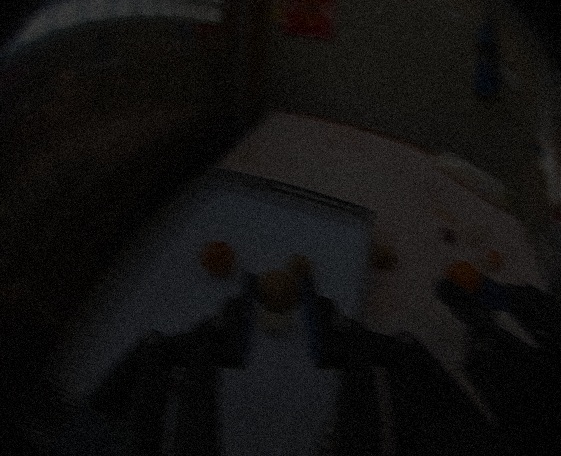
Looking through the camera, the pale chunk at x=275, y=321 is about 6in away.
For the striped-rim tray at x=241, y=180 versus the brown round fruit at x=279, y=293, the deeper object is the striped-rim tray.
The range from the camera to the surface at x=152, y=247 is 8in.
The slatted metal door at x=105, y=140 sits 9in from the camera.
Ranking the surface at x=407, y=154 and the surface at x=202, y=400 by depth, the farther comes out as the surface at x=407, y=154.
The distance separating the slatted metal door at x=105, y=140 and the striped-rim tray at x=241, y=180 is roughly 9in.
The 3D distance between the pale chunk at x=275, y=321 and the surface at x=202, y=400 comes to 5in.
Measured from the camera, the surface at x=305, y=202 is 11in away.
